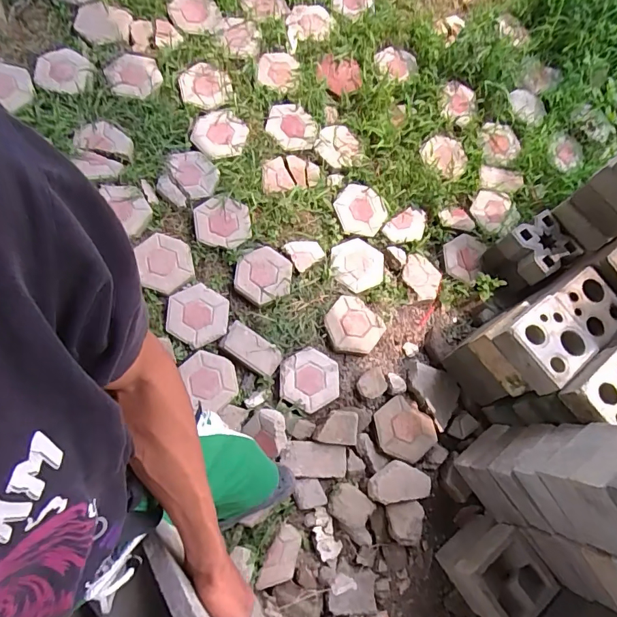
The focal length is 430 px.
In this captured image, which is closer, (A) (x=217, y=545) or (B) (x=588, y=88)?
(A) (x=217, y=545)

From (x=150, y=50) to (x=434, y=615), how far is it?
209.1cm

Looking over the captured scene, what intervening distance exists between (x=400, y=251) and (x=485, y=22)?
109.8 centimetres

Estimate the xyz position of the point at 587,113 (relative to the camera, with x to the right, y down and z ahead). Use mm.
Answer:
(1167, -817, 1813)

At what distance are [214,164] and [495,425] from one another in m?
1.31

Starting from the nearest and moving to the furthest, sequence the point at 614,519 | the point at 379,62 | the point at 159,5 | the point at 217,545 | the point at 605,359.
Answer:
the point at 217,545, the point at 614,519, the point at 605,359, the point at 159,5, the point at 379,62

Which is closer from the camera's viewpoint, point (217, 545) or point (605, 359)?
point (217, 545)

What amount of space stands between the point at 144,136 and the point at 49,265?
1.53 metres

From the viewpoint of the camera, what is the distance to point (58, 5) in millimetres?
1441

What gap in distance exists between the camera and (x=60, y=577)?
0.30 meters

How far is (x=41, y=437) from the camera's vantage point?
0.20 meters

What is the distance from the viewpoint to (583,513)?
0.94m

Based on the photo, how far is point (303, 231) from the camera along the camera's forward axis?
5.223 feet

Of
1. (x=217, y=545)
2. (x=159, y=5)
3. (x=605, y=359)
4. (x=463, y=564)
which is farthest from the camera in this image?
(x=159, y=5)

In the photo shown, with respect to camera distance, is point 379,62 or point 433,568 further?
point 379,62

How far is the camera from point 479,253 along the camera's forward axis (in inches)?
64.78

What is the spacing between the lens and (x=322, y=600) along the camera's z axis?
1304mm

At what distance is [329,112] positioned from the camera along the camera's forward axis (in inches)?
68.31

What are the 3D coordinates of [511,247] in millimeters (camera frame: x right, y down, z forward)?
(717, -216, 1532)

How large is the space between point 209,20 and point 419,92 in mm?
880

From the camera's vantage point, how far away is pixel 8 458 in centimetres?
18.3

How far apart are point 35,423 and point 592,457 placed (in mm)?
1095

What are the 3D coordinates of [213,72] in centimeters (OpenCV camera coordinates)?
(-35.5, -88.2, 161.8)
